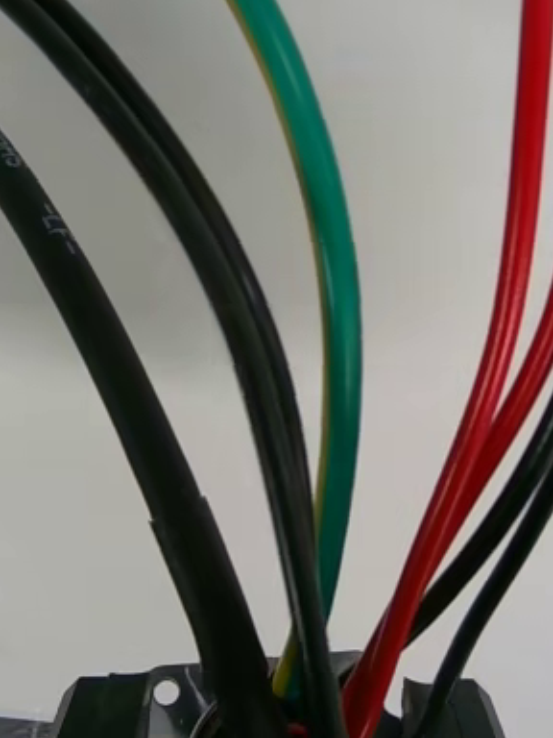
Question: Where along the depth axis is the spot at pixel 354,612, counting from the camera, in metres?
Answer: ~0.200 metres

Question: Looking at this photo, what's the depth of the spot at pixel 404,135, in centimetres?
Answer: ~13.6 centimetres

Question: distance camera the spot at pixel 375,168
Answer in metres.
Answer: ~0.139 metres

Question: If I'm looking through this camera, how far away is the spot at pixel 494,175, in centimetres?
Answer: ~13.8 centimetres

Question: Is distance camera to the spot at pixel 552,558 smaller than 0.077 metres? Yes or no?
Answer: no

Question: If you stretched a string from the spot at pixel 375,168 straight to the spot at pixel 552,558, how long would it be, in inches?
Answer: ~4.2 inches

